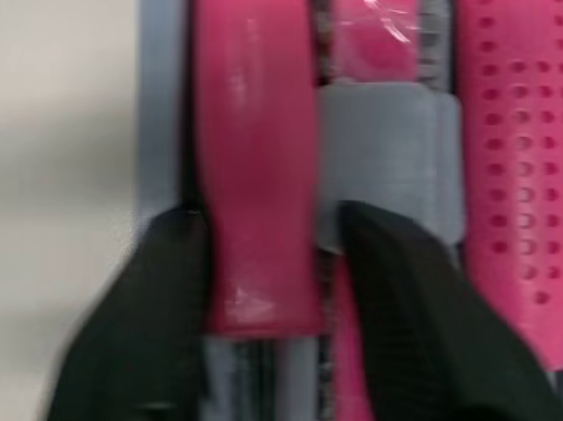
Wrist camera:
Is it the point at <68, 371> or the point at <298, 118> that's farther from the camera? point at <298, 118>
What's the spatial distance between the point at <298, 118> and the point at <11, 158>? Measure in millimeters. No need to be exact. Digits only. 72
Depth check: is the point at <246, 234> in front of the point at <11, 158> from the camera's point of view? Yes
